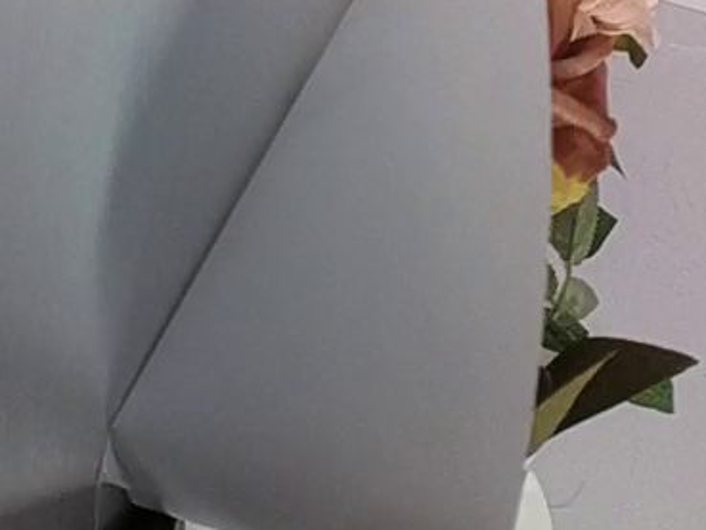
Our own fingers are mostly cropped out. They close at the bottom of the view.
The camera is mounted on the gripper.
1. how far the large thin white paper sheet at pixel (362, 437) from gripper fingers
33 millimeters
